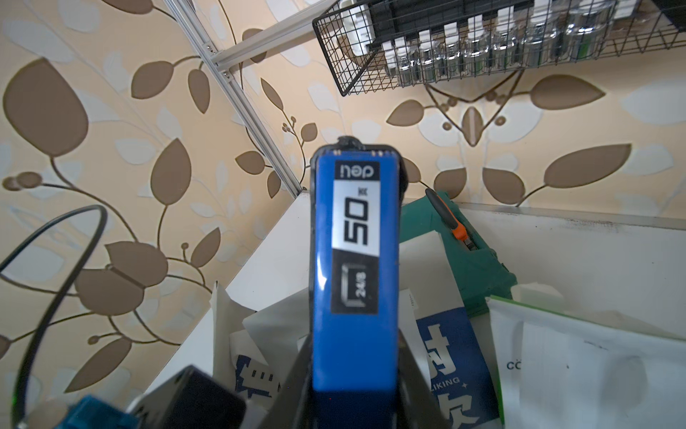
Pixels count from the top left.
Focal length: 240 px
Of the two, pixel (275, 412) and pixel (441, 333), the farther is pixel (441, 333).
Out of pixel (337, 363) and pixel (439, 98), closest to the camera is pixel (337, 363).
Looking through the camera, the blue stapler at (352, 267) is about 0.07 m away.
Measured from the camera, the farther of pixel (521, 404) and pixel (609, 240) is pixel (609, 240).
